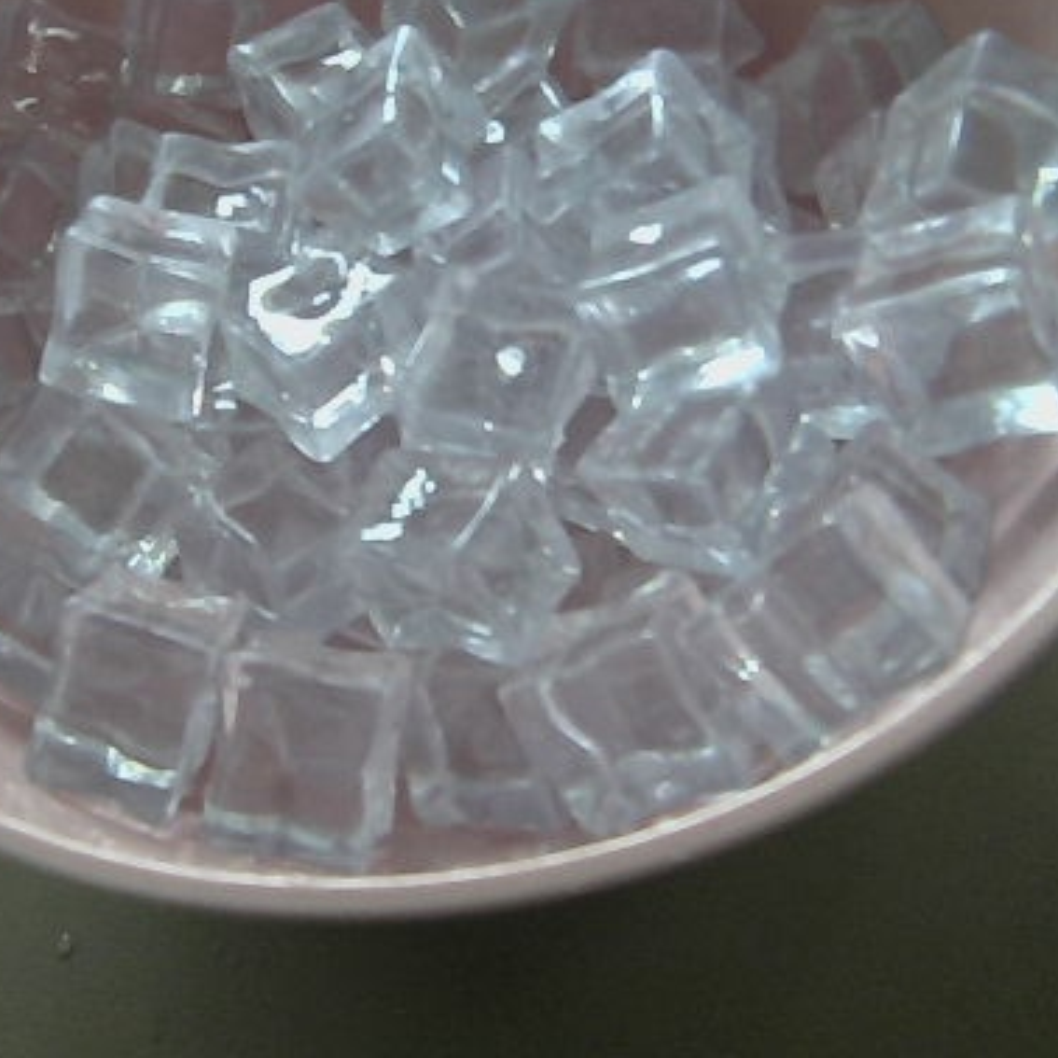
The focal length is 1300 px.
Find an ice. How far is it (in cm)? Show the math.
Location: (300, 785)
Edge pixels: (293, 857), (320, 646)
Span in the image = √((320 − 293)² + (857 − 646)²) = 213 px
Real span ≈ 2.7 cm
Depth = focal length × real span ÷ span in the image = 1300 × 2.7 ÷ 213 = 16.5 cm
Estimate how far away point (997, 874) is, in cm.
19.7
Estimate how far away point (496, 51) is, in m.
0.21
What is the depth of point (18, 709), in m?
0.18
